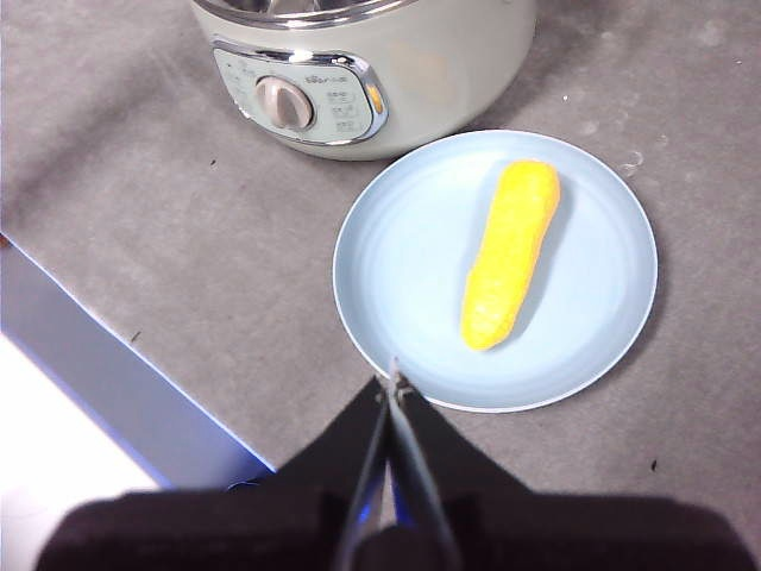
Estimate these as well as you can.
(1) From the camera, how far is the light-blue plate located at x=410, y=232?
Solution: Measured from the camera, the light-blue plate located at x=410, y=232 is 0.378 m away.
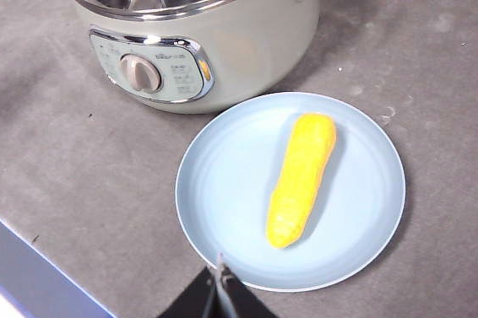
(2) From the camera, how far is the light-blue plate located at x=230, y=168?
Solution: Measured from the camera, the light-blue plate located at x=230, y=168 is 0.377 m away.
